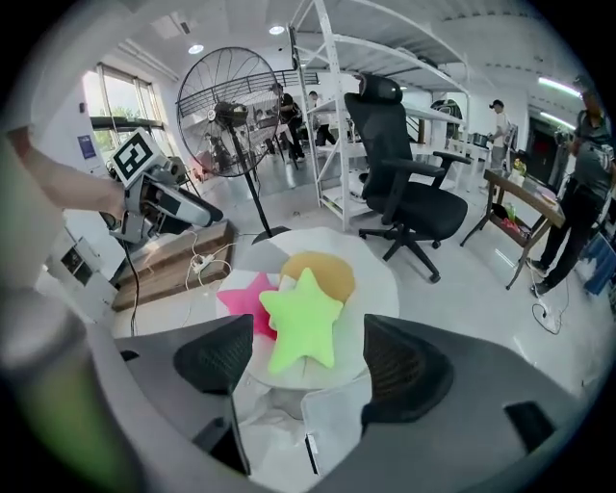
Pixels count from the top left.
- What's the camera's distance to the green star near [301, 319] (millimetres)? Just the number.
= 431
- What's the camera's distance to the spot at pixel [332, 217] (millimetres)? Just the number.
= 1483
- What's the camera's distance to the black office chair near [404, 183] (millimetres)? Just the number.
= 490
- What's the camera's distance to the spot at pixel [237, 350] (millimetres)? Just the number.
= 72
